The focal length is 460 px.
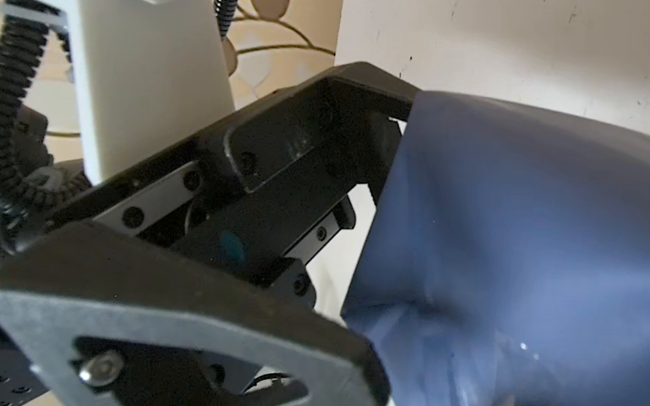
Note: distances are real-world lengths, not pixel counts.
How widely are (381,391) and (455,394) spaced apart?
0.016 m

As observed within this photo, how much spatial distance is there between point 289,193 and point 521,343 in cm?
11.4

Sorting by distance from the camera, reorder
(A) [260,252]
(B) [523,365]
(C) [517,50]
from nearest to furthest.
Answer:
1. (B) [523,365]
2. (A) [260,252]
3. (C) [517,50]

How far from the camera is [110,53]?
0.141 metres

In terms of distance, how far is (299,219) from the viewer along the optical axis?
7.30 inches

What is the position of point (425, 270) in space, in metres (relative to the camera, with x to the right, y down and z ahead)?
(0.026, 0.016, 0.114)

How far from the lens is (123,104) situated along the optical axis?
0.150 metres

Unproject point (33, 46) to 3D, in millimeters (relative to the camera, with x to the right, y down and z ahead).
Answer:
(-77, -41, 156)

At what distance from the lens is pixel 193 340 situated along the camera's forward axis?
0.103 meters

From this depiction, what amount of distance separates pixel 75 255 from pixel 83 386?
0.027 m

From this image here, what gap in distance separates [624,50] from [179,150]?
19.6cm

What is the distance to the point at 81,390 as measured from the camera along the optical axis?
0.396 ft

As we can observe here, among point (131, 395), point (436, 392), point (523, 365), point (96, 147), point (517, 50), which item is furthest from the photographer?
point (517, 50)

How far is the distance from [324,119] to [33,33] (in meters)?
0.085

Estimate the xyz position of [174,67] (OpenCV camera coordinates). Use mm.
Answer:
(-42, -39, 156)

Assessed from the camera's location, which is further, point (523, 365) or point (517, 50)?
point (517, 50)

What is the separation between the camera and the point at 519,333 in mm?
82

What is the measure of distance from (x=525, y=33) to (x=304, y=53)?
479 millimetres

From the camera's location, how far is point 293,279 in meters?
0.175

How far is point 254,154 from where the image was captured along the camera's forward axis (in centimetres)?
16.5

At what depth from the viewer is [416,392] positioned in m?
0.108

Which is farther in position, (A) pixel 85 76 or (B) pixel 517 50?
(B) pixel 517 50

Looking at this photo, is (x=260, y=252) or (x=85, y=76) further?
(x=260, y=252)
